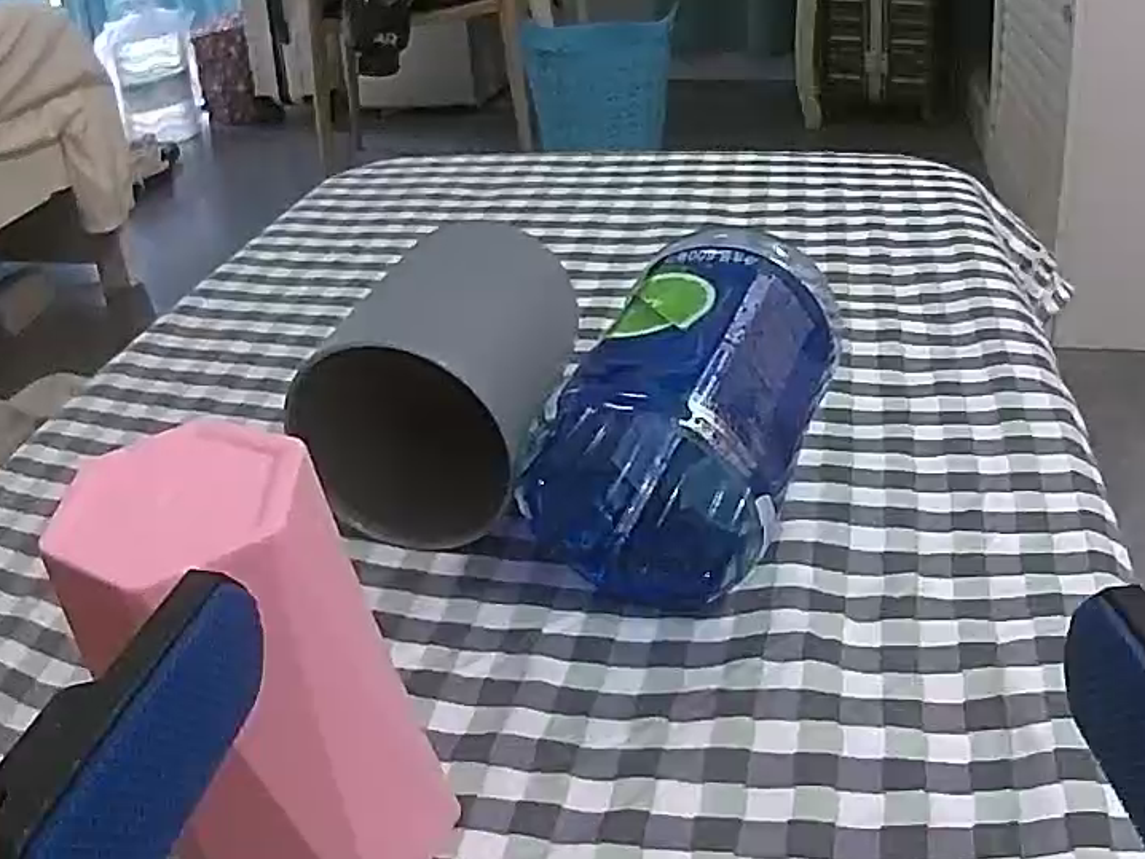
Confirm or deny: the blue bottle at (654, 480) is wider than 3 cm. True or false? true
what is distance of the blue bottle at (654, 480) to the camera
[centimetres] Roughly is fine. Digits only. 24
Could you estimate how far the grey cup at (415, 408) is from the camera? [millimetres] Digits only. 323
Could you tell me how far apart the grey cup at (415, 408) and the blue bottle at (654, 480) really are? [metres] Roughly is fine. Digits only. 0.12
